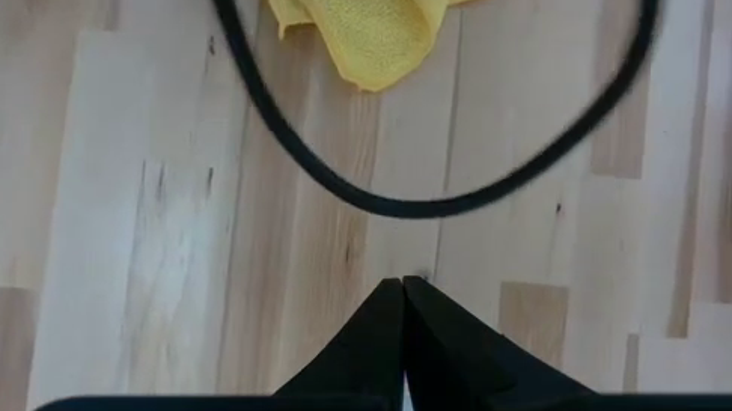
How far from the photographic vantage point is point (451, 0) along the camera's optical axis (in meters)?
0.296

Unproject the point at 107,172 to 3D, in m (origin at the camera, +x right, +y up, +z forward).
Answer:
(-0.143, 0.018, 0.266)

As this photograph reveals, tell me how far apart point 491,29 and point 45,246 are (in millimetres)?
290

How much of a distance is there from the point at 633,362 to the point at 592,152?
13.8cm

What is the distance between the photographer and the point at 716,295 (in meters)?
0.327

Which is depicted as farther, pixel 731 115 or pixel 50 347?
pixel 731 115

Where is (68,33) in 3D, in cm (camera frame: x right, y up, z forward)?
(-16.5, 9.5, 26.6)

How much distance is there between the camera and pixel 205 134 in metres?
0.276

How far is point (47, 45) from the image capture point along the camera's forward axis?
0.264 metres

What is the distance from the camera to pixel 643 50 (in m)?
0.326

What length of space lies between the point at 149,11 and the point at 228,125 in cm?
7.8

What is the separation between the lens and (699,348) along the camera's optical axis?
324 mm

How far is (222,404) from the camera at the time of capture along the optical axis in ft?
0.112

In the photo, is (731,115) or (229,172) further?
(731,115)

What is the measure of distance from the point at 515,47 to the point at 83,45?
0.839 feet

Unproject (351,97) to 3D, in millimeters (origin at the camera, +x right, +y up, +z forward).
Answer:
(-9, 64, 292)

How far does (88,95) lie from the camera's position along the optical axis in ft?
0.874

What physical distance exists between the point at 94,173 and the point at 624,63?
334mm

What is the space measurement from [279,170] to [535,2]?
0.195m

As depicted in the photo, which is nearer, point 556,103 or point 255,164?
point 255,164

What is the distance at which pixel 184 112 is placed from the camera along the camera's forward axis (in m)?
0.275
